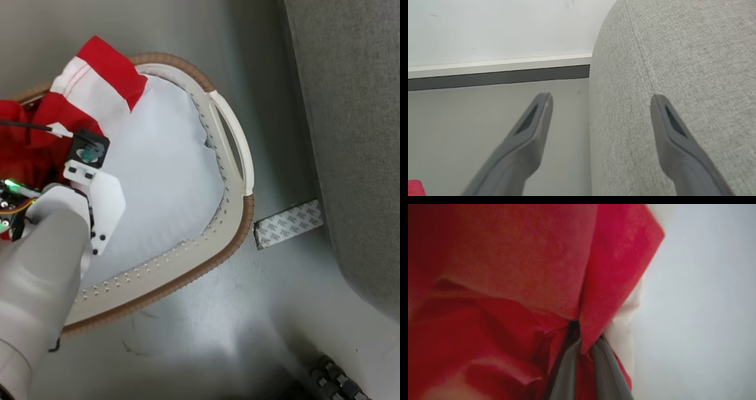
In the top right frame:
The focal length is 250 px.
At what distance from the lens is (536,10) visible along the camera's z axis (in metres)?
0.525

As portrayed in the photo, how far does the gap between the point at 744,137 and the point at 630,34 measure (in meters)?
0.120

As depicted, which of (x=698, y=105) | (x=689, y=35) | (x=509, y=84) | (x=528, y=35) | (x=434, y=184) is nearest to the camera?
(x=698, y=105)

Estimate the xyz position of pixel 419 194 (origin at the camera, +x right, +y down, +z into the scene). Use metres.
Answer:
(-0.184, 0.109, 0.298)

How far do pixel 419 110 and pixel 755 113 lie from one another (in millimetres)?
679

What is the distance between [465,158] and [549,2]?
0.353 m

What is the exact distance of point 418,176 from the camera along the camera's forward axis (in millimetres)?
490

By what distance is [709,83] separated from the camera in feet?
0.407

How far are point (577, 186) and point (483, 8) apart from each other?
39.9cm

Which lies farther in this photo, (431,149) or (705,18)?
(431,149)

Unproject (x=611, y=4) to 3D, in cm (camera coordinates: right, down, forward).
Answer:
(6.1, -19.9, 51.6)

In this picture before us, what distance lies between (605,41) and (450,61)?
1.665ft

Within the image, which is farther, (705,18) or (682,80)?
(705,18)

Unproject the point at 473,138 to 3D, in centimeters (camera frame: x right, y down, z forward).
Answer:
(-22.4, 8.3, 54.3)

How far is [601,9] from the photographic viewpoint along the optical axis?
523 mm

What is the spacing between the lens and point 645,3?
208 mm

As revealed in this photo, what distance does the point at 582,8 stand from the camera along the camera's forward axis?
0.521 meters

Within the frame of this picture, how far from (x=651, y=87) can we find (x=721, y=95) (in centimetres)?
4.1

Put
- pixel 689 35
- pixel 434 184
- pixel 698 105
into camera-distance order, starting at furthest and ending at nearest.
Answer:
pixel 434 184 → pixel 689 35 → pixel 698 105

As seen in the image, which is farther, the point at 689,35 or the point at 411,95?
the point at 411,95

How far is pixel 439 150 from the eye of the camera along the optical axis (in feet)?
1.735

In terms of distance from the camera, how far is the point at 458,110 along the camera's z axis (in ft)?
1.969

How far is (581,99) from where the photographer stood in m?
0.597
